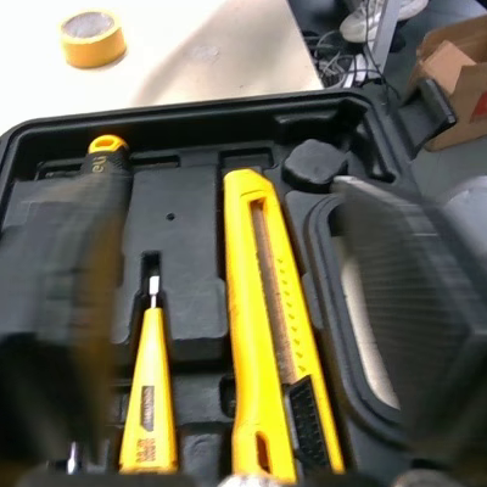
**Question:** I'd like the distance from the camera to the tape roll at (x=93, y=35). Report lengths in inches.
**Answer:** 13.2 inches

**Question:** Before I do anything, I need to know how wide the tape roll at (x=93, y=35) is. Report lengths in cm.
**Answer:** 4.3 centimetres

